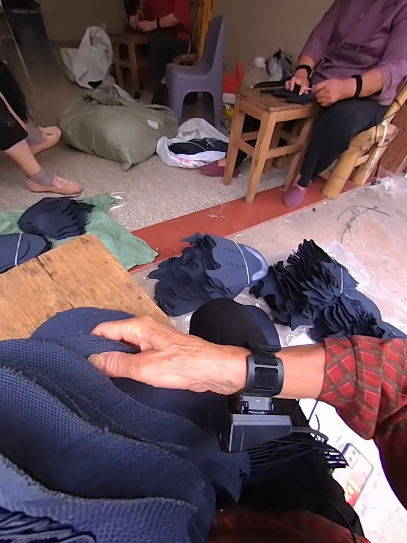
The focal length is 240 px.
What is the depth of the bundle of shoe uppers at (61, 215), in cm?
99.8
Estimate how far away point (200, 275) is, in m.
0.77
